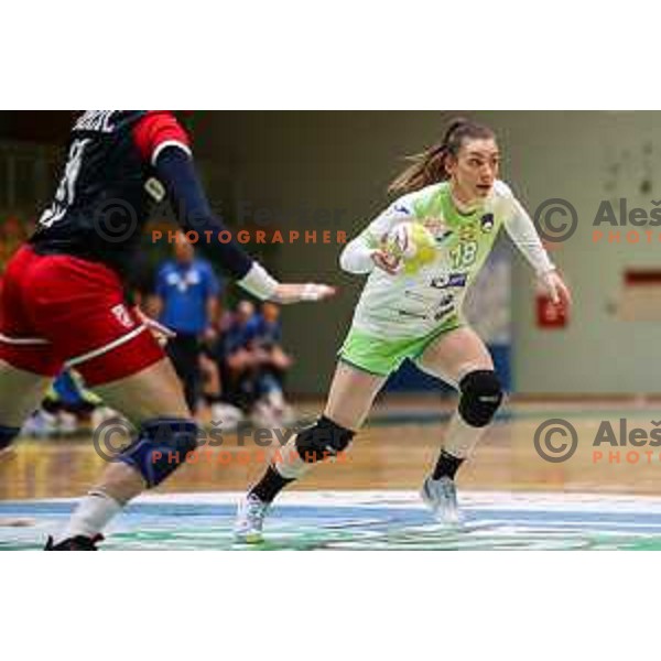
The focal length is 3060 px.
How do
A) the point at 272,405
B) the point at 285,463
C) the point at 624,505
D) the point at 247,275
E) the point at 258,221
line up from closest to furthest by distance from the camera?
the point at 247,275
the point at 285,463
the point at 624,505
the point at 272,405
the point at 258,221

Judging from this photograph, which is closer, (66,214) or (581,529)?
(66,214)

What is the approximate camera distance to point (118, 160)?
11605 mm

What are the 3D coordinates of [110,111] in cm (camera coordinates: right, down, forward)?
(-86, -85, 1194)

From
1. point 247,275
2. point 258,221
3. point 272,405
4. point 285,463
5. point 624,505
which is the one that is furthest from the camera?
point 258,221

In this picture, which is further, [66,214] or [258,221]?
[258,221]

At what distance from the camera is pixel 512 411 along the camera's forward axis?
131 ft

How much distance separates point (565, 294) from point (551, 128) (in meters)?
35.1

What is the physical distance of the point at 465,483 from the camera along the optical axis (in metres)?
19.2

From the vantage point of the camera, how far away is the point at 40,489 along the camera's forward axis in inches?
722

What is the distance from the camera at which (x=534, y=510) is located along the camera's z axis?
15.7m

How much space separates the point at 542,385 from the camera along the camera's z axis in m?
50.6

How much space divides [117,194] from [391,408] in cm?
3044

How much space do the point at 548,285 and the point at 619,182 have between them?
3586cm

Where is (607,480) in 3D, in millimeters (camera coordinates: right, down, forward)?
(1758, 954, 19450)

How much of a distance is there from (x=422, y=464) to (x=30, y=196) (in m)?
10.5

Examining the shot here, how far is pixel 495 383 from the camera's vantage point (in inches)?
545

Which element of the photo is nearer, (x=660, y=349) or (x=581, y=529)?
(x=581, y=529)

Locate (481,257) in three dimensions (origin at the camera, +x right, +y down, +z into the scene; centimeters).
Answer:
(69, -33, 1390)

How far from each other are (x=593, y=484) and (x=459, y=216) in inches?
221

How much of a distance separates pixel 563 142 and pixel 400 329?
116 feet

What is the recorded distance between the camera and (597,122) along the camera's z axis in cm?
4951

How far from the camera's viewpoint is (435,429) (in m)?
31.7
